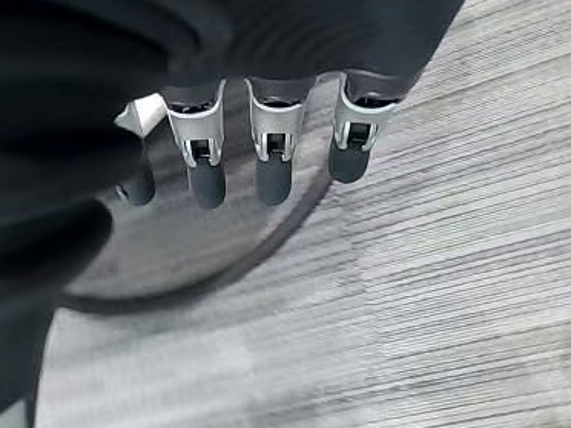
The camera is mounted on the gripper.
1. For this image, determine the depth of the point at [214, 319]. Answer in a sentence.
The estimated depth of the point at [214, 319] from the camera is 53.9 cm.
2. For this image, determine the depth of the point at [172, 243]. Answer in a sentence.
The picture puts the point at [172, 243] at a depth of 56.5 cm.
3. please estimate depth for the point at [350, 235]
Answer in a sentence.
Measured from the camera, the point at [350, 235] is 53.2 cm away.
